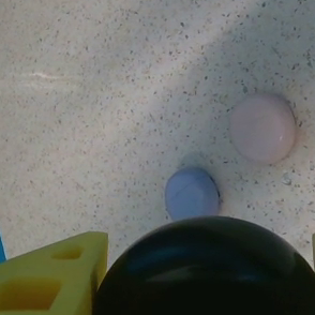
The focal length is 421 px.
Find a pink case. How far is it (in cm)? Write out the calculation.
Location: (263, 128)
Edges: (263, 93), (263, 163)
Span in the image = 163 - 93 = 70 px
Real span ≈ 4.7 cm
Depth = focal length × real span / span in the image = 421 × 4.7 / 70 = 28.3 cm
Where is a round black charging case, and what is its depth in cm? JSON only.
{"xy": [211, 294], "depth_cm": 7.7}
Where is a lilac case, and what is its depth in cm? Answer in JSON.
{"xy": [192, 192], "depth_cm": 32.2}
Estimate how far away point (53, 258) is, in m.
0.08
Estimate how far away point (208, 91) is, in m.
0.34
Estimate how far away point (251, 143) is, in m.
0.29
